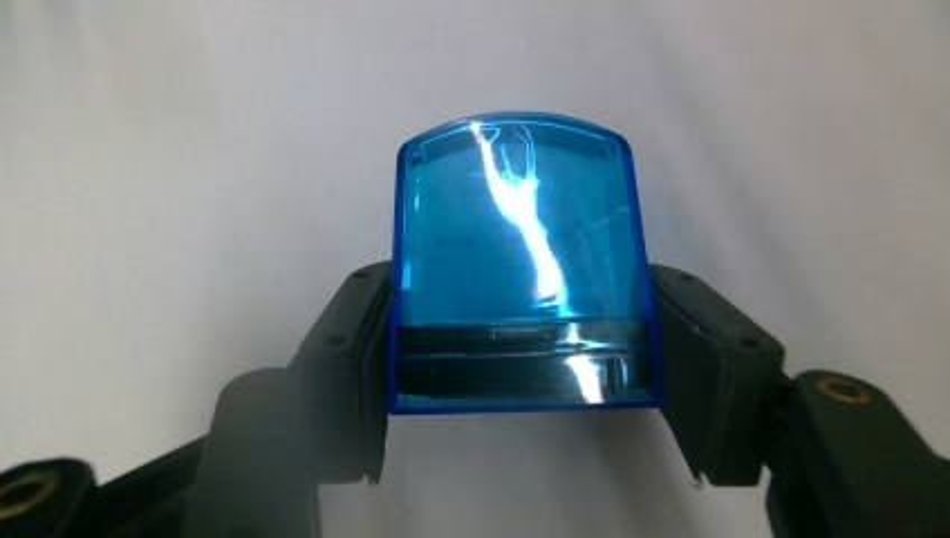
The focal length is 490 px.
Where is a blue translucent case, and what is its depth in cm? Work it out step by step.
Location: (523, 319)
Edges: (525, 113), (525, 409)
Size in the image = 409 - 113 = 296 px
True size: about 5.2 cm
Depth = focal length * true size / size in the image = 490 * 5.2 / 296 = 8.6 cm
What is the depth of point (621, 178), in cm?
8.6
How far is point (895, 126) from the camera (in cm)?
13.4
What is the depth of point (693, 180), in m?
0.137
